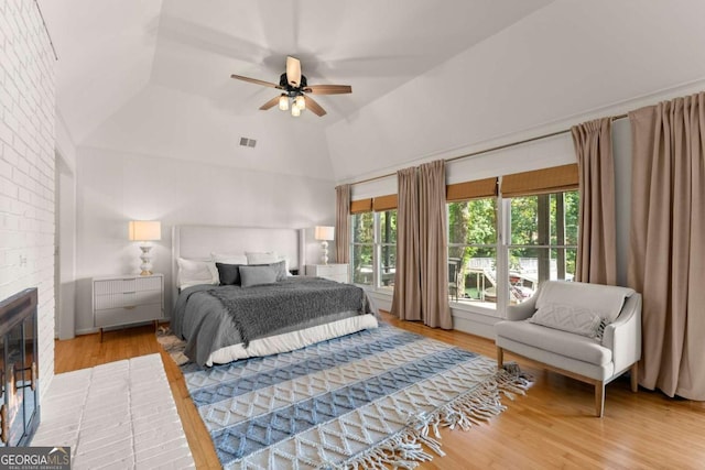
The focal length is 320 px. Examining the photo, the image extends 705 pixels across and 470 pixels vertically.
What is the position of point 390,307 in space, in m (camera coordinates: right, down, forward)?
(0.64, 1.22, 5.29)

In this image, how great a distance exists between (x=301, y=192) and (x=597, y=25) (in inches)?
183

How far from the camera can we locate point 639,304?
2.58 metres

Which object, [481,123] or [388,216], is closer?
[481,123]

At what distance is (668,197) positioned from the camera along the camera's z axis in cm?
255

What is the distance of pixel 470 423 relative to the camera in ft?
7.01

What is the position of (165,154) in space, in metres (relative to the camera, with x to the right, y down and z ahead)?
(-2.74, -1.18, 4.63)

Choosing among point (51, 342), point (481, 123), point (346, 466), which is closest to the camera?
point (346, 466)

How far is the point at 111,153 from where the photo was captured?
427cm

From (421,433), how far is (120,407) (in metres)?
1.81

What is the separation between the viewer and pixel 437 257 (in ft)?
14.4

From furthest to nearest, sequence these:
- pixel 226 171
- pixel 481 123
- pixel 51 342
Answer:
1. pixel 226 171
2. pixel 481 123
3. pixel 51 342

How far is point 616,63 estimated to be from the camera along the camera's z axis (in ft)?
8.67

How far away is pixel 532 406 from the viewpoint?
2.35 metres

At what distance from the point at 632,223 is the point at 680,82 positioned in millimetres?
1162

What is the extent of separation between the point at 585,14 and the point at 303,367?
380cm

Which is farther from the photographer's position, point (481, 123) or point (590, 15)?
point (481, 123)

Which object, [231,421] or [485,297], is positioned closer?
[231,421]

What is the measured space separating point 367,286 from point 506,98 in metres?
3.83

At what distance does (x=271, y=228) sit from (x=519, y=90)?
4.12 meters

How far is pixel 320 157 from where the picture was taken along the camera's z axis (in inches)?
232

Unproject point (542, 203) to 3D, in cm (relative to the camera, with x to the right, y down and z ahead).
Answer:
(217, -37, 361)

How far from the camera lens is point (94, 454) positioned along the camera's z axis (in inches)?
57.5
